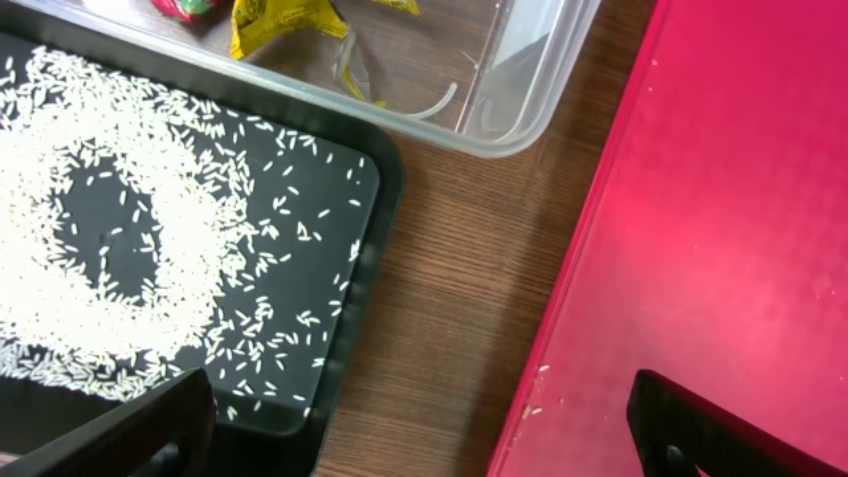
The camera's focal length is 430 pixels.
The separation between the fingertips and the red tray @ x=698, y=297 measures 9 in.
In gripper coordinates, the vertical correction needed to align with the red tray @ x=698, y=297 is 3 in down.
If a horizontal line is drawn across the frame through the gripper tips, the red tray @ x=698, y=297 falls above it.
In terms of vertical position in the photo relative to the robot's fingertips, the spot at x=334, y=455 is further down.
